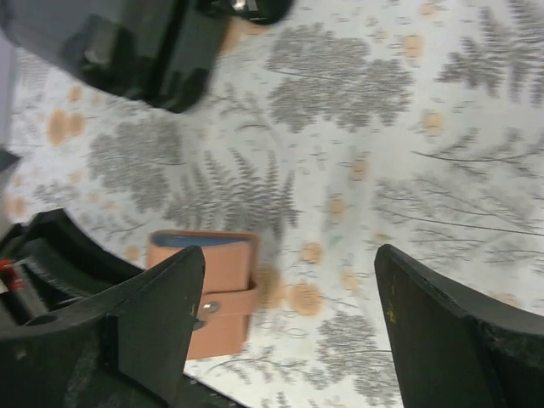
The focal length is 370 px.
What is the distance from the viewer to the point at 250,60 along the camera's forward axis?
33.4cm

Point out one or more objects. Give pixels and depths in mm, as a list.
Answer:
- card holder [217, 281]: 260 mm

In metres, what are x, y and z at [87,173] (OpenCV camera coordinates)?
(-0.223, -0.037, 0.458)

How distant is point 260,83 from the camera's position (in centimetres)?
32.8

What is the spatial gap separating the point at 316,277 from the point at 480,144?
15.6 cm

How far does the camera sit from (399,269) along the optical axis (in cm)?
11.5

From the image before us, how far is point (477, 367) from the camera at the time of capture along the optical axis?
0.216ft

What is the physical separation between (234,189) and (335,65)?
0.138 m

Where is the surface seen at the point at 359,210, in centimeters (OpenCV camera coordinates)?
(6.8, 0.5, 28.0)

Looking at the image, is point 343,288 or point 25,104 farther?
point 25,104

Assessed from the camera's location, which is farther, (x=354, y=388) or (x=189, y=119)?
(x=189, y=119)

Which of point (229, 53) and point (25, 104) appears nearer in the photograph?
point (229, 53)

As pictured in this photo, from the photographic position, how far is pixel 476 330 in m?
0.067

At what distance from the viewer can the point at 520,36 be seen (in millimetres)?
226

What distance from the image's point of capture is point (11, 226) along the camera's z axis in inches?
9.06

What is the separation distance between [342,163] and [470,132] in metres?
0.093

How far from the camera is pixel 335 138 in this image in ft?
0.955

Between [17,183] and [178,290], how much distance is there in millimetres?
546
